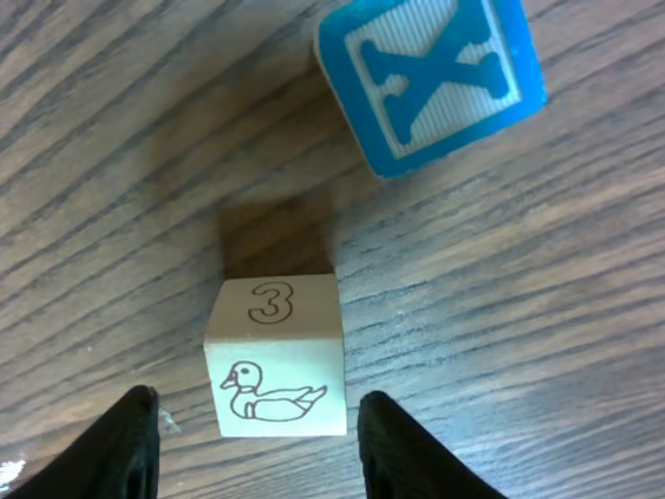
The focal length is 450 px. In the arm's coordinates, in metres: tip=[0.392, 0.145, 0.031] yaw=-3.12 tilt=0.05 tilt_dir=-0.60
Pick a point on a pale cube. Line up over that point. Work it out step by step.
Pale cube: pixel (273, 352)
Going straight down, the gripper lands at: (272, 392)
Gap right in the picture: about 0.000 m
Gap up in the picture: about 0.011 m
Picture right, in the arm's axes = (cos(yaw), sin(yaw)) = (cos(-3.12), sin(-3.12)) = (-1.000, -0.022)
Picture up, in the arm's axes = (-sin(yaw), cos(yaw)) = (0.022, -1.000)
Move = gap right * picture right + gap up * picture up = 0.000 * (-1.000, -0.022) + 0.011 * (0.022, -1.000) = (0.000, -0.011) m
Target = tip + move = (0.392, 0.145) + (0.000, -0.011) = (0.392, 0.134) m
Length of the move = sqrt(0.000^2 + (-0.011)^2) = 0.011 m
Already lined up (within 0.02 m)? 0.011 < 0.02, so yes
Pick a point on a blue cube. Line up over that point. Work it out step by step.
Blue cube: pixel (431, 75)
Going straight down, the gripper lands at: (272, 392)
Gap right in the picture: about 0.026 m
Gap up in the picture: about 0.066 m
Picture right, in the arm's axes = (cos(yaw), sin(yaw)) = (cos(-3.12), sin(-3.12)) = (-1.000, -0.022)
Picture up, in the arm's axes = (-sin(yaw), cos(yaw)) = (0.022, -1.000)
Move = gap right * picture right + gap up * picture up = 0.026 * (-1.000, -0.022) + 0.066 * (0.022, -1.000) = (-0.025, -0.067) m
Target = tip + move = (0.392, 0.145) + (-0.025, -0.067) = (0.367, 0.078) m
Length of the move = sqrt((-0.025)^2 + (-0.067)^2) = 0.072 m
Already lined up (within 0.02 m)? 0.072 >= 0.02, so no
